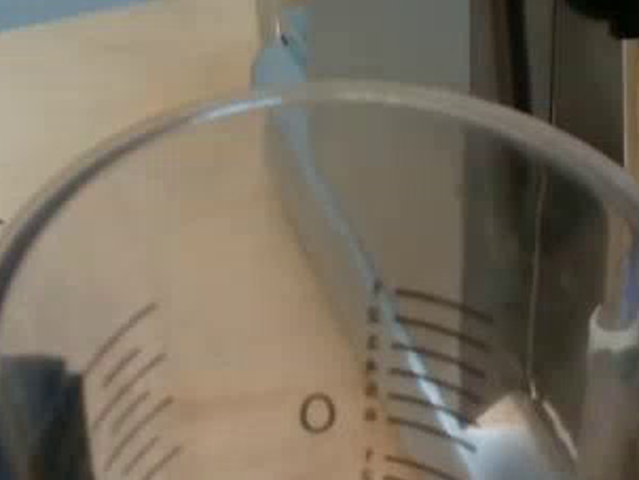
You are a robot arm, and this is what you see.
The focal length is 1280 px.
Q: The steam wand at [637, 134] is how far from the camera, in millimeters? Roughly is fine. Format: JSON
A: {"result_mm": 239}
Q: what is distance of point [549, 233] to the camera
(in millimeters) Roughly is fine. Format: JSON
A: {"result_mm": 103}
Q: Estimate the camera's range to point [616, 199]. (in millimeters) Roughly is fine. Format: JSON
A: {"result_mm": 95}
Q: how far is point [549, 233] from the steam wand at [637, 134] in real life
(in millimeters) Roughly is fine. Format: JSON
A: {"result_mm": 143}
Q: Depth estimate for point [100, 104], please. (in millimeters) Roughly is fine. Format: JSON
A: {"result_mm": 498}
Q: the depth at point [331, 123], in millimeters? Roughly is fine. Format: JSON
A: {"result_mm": 105}
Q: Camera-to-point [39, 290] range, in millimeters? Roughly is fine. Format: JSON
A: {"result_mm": 97}
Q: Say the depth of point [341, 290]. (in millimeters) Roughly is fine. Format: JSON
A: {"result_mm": 115}
